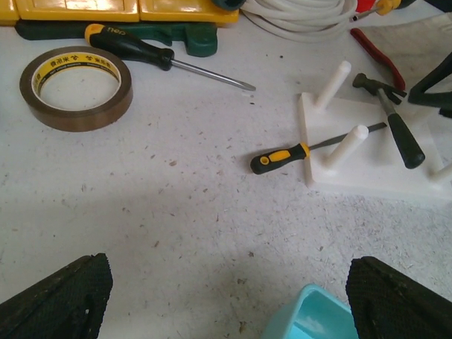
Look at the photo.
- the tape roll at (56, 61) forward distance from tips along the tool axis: 23.6 cm
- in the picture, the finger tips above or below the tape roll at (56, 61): below
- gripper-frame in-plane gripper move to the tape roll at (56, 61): left 18.0 cm / up 4.6 cm
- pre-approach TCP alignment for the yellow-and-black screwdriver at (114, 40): left 12.8 cm / up 6.5 cm
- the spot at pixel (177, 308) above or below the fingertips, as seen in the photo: below
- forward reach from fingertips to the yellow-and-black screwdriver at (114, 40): 26.5 cm
